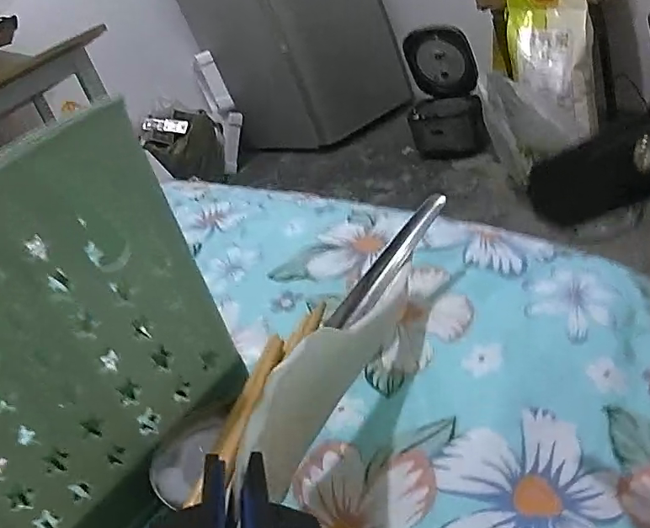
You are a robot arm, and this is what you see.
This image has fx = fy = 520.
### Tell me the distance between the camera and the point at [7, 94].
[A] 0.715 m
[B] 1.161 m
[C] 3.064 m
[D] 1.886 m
[A] 0.715 m

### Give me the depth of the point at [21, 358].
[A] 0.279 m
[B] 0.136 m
[B] 0.136 m

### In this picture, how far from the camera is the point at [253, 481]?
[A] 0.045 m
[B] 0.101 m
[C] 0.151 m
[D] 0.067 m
[B] 0.101 m

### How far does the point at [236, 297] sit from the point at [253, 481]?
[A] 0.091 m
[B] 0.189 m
[B] 0.189 m

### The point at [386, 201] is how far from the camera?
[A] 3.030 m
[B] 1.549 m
[B] 1.549 m

